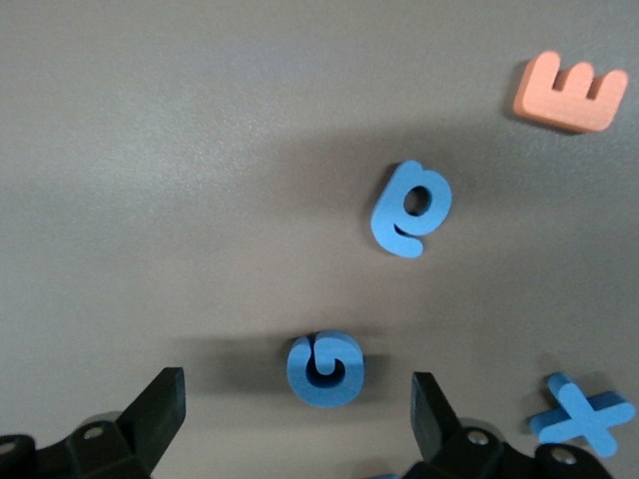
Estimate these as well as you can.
Please report the distance between the lens and point 331,226. around 15.2 centimetres
How far from the camera would you say the curly blue letter at 325,370 is? around 15.9 centimetres
So how far away from us is point 621,136 in this picture? around 13.9 centimetres
How far off is point 194,271 from whoever took this picture? around 15.9 centimetres
